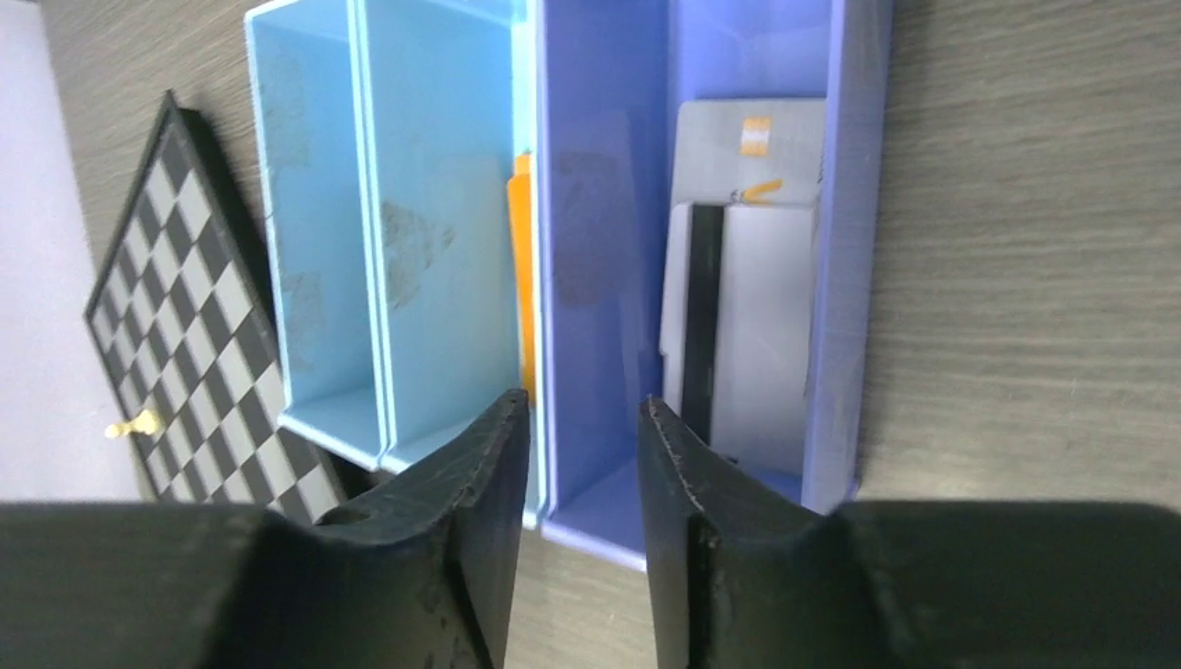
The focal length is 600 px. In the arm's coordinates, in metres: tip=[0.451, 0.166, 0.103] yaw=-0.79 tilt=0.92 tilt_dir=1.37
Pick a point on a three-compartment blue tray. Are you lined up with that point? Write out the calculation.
Three-compartment blue tray: pixel (411, 89)
Where the gripper would land, going straight down: (707, 359)
Offset right in the image ≈ -0.092 m
Offset up in the image ≈ 0.092 m
Image right, in the arm's axes = (cos(yaw), sin(yaw)) = (cos(-0.79), sin(-0.79)) = (0.704, -0.710)
Image up, in the arm's axes = (-sin(yaw), cos(yaw)) = (0.710, 0.704)
Move = offset right * image right + offset up * image up = -0.092 * (0.704, -0.710) + 0.092 * (0.710, 0.704) = (0.001, 0.130) m
New position = tip + move = (0.451, 0.166) + (0.001, 0.130) = (0.452, 0.296) m
Length of the move = sqrt(0.001^2 + 0.130^2) = 0.130 m
Lined up (within 0.02 m)? 0.130 >= 0.02, so no
